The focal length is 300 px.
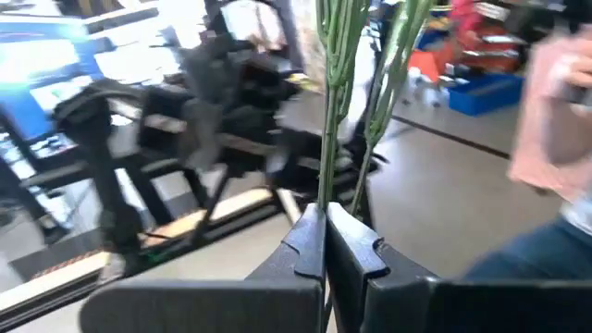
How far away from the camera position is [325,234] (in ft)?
0.26

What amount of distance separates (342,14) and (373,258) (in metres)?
0.08

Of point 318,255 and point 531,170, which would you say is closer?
point 318,255

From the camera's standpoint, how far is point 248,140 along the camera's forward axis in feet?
0.94

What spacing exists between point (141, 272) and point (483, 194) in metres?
1.72

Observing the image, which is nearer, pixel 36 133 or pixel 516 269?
pixel 516 269

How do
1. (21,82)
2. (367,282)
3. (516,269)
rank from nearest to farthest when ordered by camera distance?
(367,282)
(516,269)
(21,82)

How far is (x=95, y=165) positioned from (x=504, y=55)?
3.21m

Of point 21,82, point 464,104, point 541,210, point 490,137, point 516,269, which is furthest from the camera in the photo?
point 464,104

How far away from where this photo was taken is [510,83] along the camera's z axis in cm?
242.9

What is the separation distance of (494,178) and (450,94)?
117.3cm

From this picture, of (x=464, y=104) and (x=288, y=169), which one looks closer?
(x=288, y=169)

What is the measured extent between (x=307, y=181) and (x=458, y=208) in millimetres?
1593

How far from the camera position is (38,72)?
110.0cm

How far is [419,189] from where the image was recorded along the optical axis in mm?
1874

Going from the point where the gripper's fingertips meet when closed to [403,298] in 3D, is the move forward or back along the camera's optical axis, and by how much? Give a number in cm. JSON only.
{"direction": "back", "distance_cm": 6.4}

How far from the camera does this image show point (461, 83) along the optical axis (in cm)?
266.5

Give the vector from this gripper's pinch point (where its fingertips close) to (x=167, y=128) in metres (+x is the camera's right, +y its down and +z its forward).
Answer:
(-0.128, -0.057, 0.161)

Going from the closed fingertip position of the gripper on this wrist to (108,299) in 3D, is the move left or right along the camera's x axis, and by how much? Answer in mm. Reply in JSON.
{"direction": "left", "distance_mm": 32}

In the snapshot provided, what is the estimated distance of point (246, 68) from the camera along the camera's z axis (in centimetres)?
28.2

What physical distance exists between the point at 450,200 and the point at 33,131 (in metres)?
1.94

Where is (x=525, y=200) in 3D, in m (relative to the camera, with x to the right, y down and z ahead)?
(1.196, 0.159, 1.558)

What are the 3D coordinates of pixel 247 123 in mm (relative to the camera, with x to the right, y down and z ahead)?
(-49, -45, 290)

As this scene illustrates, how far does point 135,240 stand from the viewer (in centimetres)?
68.1

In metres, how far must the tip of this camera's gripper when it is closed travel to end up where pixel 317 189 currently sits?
0.20

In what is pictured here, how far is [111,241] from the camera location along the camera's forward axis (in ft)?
2.14

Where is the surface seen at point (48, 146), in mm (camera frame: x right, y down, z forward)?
(-938, -88, 1111)
